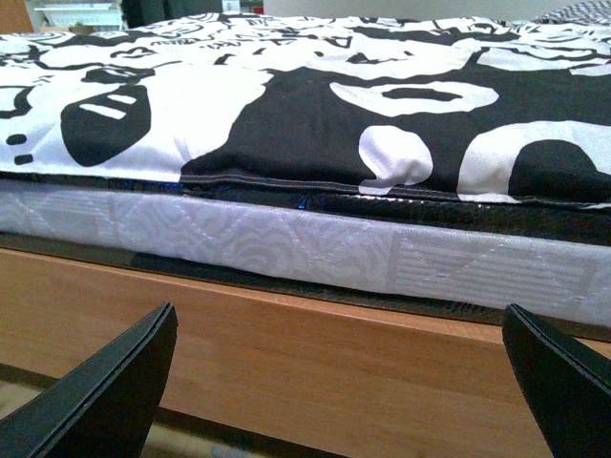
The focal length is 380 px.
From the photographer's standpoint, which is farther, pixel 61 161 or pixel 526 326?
pixel 61 161

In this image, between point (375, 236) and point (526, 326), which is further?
point (375, 236)

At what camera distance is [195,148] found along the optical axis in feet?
0.79

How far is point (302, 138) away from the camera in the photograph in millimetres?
234

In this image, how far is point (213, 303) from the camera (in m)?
0.26

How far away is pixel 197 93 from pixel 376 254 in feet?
0.59

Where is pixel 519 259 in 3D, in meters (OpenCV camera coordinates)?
(0.119, 0.014, 0.209)

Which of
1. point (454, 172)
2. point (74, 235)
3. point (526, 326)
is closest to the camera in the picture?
point (526, 326)

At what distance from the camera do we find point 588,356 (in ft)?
0.25

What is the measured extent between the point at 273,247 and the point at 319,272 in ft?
0.11

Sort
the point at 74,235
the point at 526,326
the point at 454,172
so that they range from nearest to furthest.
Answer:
the point at 526,326
the point at 454,172
the point at 74,235

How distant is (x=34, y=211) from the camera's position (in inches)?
11.37

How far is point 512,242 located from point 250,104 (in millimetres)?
191

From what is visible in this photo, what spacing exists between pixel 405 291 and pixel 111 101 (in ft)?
0.84

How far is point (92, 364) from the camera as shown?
0.07 metres

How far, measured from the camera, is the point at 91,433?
6.4cm

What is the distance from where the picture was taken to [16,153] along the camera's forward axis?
0.27 m

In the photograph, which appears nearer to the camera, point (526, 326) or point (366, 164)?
point (526, 326)

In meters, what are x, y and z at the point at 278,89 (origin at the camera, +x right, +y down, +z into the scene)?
(-0.021, -0.110, 0.290)

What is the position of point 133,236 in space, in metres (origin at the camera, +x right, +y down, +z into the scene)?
(-0.126, 0.002, 0.276)

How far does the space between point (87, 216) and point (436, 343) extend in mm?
258

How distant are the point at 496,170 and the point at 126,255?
0.848ft

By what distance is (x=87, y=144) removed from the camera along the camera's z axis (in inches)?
9.99
